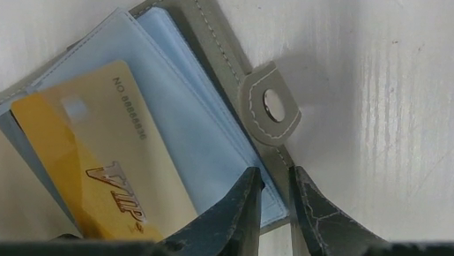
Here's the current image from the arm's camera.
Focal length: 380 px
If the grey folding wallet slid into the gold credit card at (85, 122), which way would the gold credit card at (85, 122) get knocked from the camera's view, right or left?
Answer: left
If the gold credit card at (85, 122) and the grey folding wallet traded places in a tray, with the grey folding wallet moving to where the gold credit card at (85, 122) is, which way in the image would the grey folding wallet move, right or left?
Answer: left
